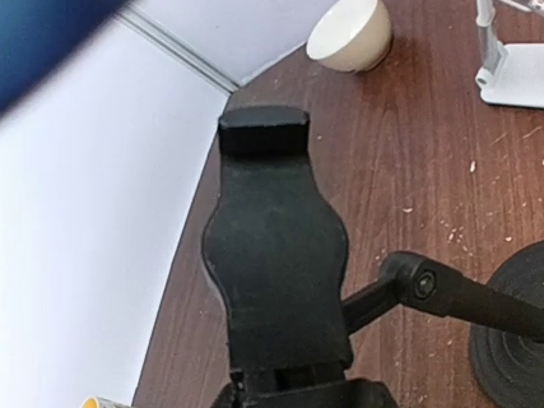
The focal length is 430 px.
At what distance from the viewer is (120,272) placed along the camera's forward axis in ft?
2.206

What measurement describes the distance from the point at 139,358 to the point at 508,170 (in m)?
0.603

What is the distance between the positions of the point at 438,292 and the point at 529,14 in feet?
1.128

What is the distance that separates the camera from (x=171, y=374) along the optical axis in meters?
0.543

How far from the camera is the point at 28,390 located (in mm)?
528

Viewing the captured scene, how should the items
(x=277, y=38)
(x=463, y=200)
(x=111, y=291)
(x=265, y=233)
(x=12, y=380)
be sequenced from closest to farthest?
(x=265, y=233) → (x=463, y=200) → (x=12, y=380) → (x=111, y=291) → (x=277, y=38)

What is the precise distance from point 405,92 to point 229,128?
37.8 centimetres

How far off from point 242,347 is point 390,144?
0.371 metres

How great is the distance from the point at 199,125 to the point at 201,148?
4.9 centimetres

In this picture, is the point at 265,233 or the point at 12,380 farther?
the point at 12,380

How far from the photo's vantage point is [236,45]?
82.5 cm

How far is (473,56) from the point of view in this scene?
0.376 metres

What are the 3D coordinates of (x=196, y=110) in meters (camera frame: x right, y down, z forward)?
(-0.154, -0.189, 0.852)

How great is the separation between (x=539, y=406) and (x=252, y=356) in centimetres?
21.3

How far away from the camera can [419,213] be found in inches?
13.72

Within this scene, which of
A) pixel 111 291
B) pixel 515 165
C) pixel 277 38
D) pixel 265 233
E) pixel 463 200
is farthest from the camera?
pixel 277 38

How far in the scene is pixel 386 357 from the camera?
0.308m

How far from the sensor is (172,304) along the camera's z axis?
2.076ft

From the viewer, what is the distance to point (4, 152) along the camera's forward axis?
59.3 centimetres

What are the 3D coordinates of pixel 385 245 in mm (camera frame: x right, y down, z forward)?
(98, 37, 364)

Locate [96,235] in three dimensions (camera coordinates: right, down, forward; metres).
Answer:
(-0.287, 0.053, 0.662)

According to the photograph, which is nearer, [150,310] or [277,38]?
[150,310]

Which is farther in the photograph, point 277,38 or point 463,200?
point 277,38
